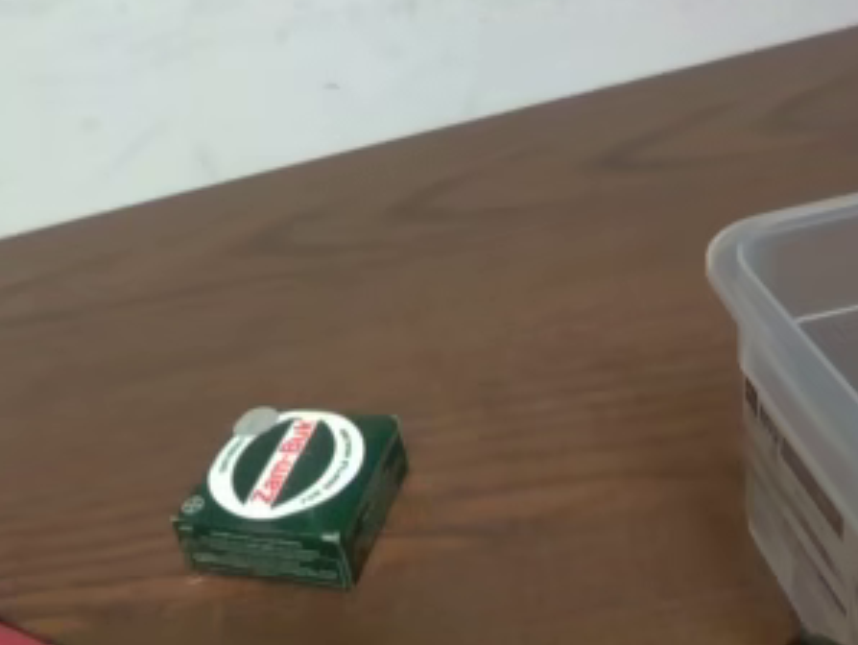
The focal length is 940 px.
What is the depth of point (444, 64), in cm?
57.7
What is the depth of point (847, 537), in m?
0.212
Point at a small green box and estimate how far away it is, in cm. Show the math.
Position in the image: (283, 511)
Edge pixels: (204, 483), (390, 504)
Apparent size = sqrt((390 - 204)^2 + (504 - 483)^2) = 187 px
Actual size ≈ 6.5 cm
Distance = focal length * actual size / apparent size = 940 * 6.5 / 187 = 32.7 cm
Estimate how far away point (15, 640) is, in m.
0.284
